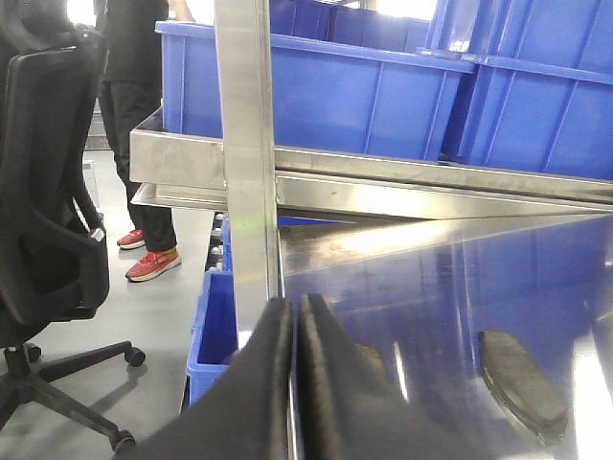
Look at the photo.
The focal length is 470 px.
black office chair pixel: x=49, y=192
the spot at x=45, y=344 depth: 162 centimeters.
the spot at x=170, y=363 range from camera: 152 centimeters.
